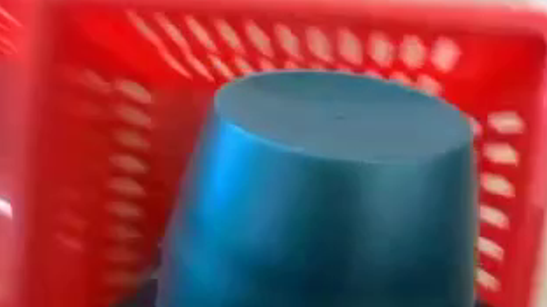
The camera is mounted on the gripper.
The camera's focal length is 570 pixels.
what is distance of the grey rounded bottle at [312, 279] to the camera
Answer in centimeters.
6.4 cm
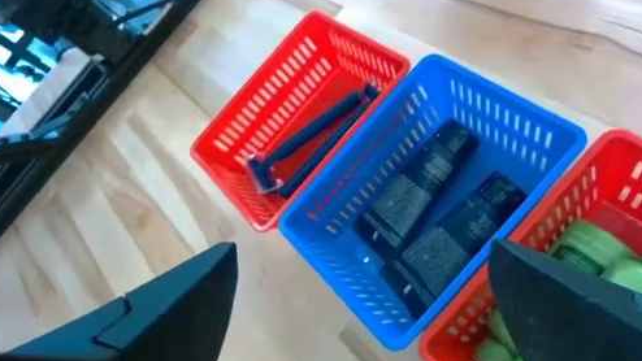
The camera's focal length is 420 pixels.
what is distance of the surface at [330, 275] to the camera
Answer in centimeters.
25.0 cm
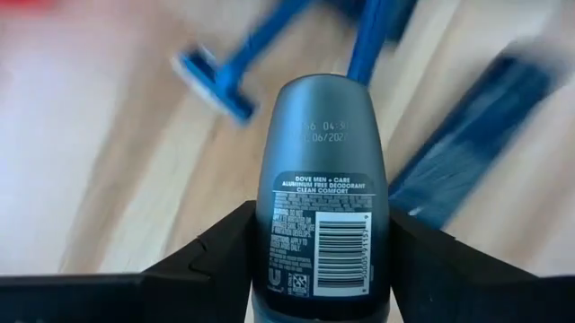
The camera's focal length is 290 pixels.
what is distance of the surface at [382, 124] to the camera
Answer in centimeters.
18.7 cm
